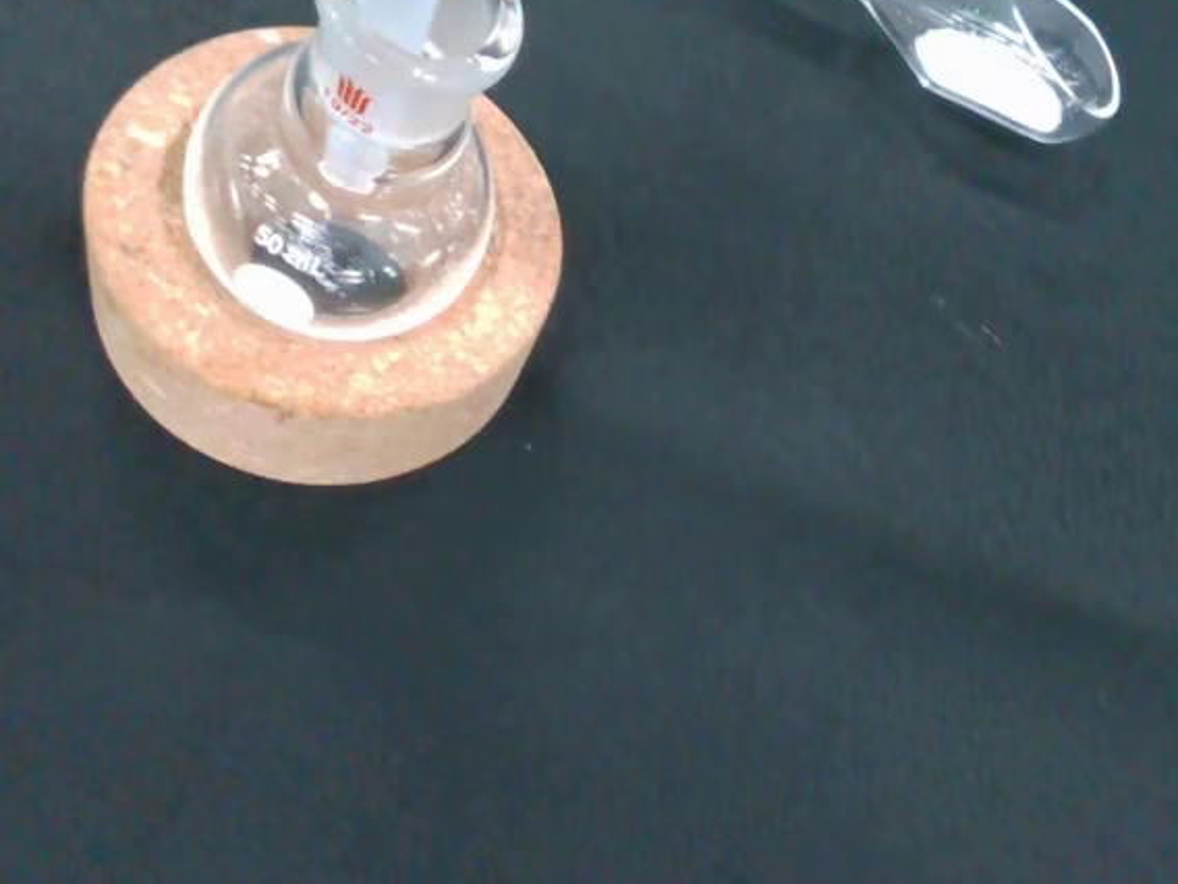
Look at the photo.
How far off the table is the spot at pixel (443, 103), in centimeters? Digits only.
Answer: 6.9
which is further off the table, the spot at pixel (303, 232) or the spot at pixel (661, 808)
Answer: spot at pixel (303, 232)
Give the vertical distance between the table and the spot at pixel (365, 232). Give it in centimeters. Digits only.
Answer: 4.2
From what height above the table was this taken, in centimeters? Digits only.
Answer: 21.5
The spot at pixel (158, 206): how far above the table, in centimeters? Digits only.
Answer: 3.1
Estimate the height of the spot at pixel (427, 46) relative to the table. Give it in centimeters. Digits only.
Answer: 7.9
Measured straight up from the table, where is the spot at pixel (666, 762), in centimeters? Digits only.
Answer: 0.0
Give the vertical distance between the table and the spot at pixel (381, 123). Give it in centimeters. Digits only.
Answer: 6.3
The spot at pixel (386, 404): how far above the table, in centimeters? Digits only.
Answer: 3.0
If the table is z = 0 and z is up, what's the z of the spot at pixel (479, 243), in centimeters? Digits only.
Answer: 3.6
